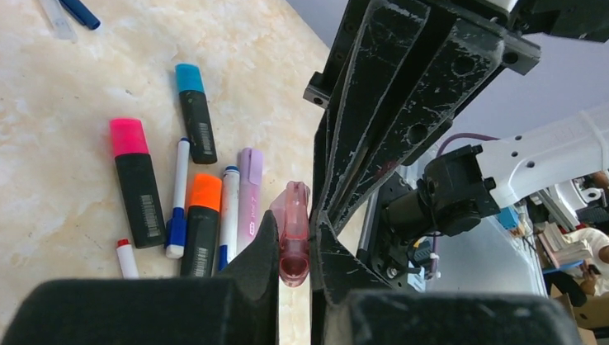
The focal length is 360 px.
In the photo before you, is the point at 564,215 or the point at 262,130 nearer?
the point at 262,130

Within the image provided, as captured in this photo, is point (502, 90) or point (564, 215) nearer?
point (502, 90)

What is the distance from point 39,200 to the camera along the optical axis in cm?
23.3

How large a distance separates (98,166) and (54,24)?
0.429 feet

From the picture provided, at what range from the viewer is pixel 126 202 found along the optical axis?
26.5 cm

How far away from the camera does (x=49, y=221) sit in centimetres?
23.2

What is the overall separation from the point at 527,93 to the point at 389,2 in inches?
25.12

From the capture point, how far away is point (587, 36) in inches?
7.93

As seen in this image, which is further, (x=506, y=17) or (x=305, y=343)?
(x=305, y=343)

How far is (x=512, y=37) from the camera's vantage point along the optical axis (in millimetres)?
147

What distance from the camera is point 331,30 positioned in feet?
2.13

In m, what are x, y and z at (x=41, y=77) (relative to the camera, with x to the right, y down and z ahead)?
(-0.203, -0.074, 0.269)

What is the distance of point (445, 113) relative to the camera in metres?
0.15

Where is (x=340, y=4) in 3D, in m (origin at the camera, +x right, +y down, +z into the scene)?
(0.063, -0.298, 0.632)

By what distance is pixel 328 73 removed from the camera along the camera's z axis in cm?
19.7

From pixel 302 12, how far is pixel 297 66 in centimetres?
15.7

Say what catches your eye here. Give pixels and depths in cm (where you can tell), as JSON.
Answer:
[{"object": "lilac pen", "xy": [250, 181], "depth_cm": 34.8}, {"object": "dark blue cap", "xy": [77, 7], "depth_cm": 30.5}, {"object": "see-through pink pen cap", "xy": [294, 237]}]

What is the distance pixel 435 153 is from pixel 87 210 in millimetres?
633
